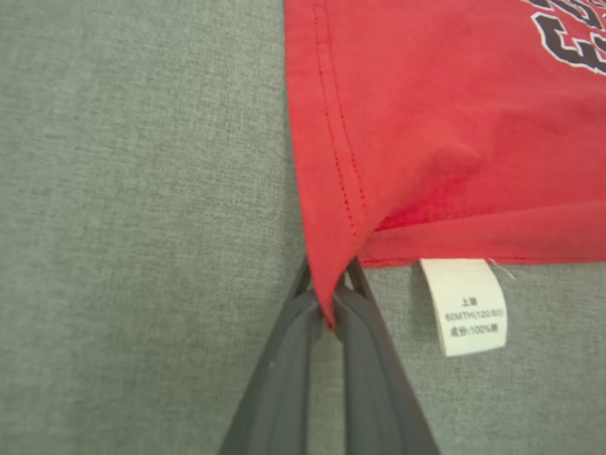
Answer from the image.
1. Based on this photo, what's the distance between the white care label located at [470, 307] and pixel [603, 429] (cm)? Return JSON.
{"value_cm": 8.1}
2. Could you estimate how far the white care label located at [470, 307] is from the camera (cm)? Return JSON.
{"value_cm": 9.0}
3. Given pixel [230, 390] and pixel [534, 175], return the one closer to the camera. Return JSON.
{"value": "pixel [230, 390]"}
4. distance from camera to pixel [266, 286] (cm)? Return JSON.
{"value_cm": 9.1}
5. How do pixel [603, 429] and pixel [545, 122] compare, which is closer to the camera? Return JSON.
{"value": "pixel [603, 429]"}
